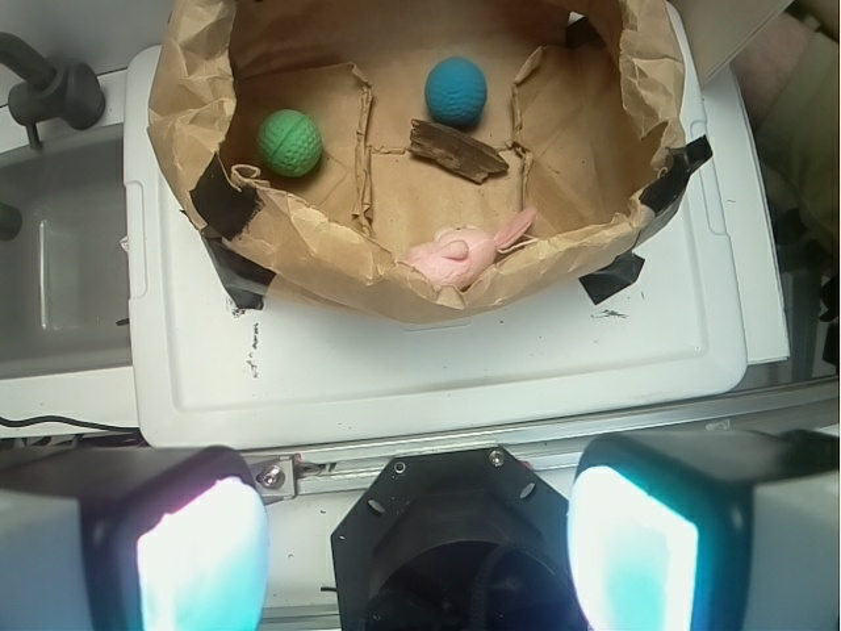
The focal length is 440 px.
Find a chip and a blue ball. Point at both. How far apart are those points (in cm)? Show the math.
Chip: pixel (457, 149), depth ≈ 28.1 cm
Blue ball: pixel (456, 91), depth ≈ 26.2 cm
Gap in the image plane ≈ 2.9 cm
Depth gap = 28.1 − 26.2 = 1.9 cm
Total distance = √(gap in the image plane² + depth gap²) = √(2.9² + 1.9²) = 3.5 cm
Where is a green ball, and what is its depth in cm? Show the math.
Location: (289, 142)
Opposite edges: (279, 110), (301, 176)
Size in the image = √((301 − 279)² + (176 − 110)²) = 70 px
Real size ≈ 4.1 cm
Distance from the camera = focal length × real size ÷ size in the image = 440 × 4.1 ÷ 70 = 25.8 cm
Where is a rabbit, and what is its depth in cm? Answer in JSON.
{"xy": [463, 251], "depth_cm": 24.9}
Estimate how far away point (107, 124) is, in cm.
32.0
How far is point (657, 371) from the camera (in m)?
0.278
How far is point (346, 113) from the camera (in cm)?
29.4
